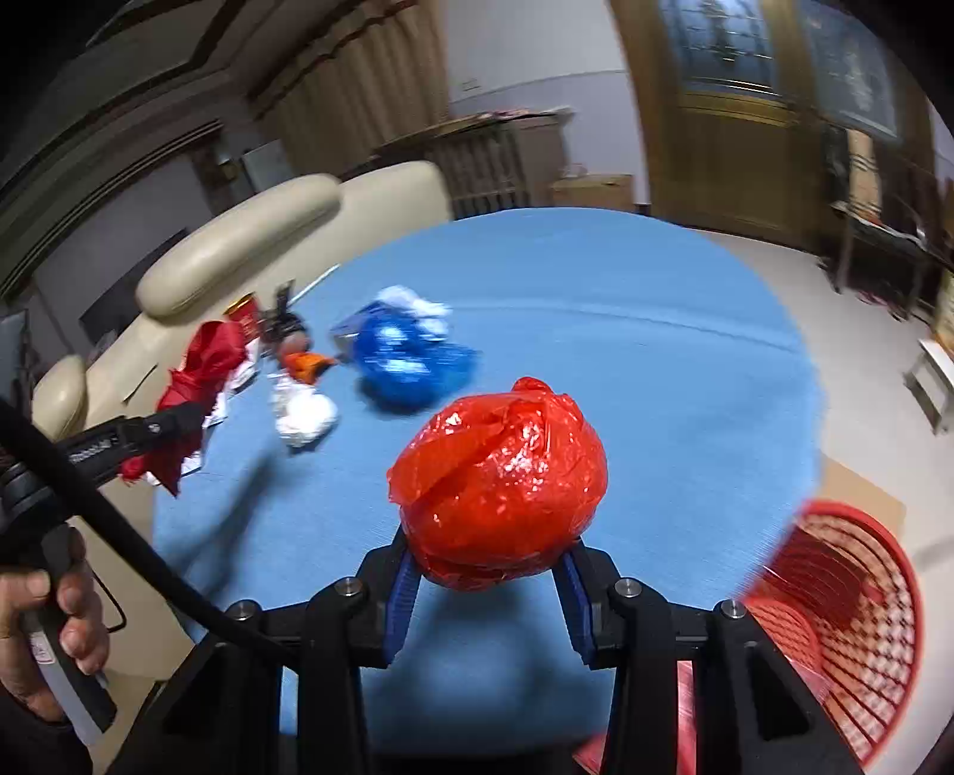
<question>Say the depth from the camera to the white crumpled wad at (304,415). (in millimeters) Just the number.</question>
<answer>292</answer>
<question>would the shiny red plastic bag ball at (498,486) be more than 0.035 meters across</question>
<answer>yep</answer>
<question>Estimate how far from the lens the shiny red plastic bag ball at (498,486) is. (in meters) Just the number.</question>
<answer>0.085</answer>
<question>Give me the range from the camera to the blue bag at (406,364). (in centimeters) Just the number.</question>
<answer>28.1</answer>
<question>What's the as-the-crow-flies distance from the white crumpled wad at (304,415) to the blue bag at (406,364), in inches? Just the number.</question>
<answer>4.0</answer>
